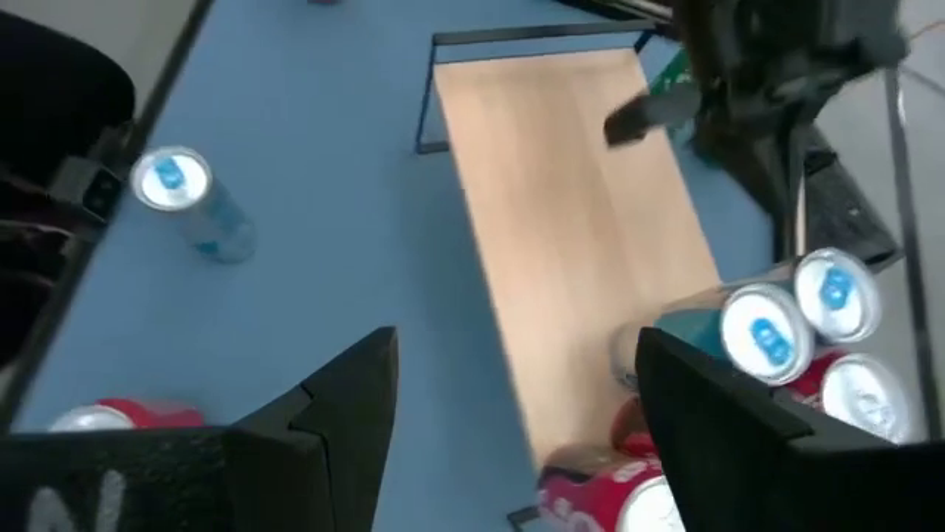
If this picture were rotated 90 degrees counterclockwise, which of the silver-and-blue can at (174,186) or the red can at (112,414) would be further left?
the silver-and-blue can
With the gripper at the image centre, which of its sides is more likely to bump the silver-and-blue can at (174,186), left or right?
left
Stitching this image onto the right end of a panorama, would the silver-and-blue can at (174,186) sit nearer the stitch line than the far edge?
yes
If you covered the right half of this photo with your hand, would most of the red can at (112,414) still be visible?
yes
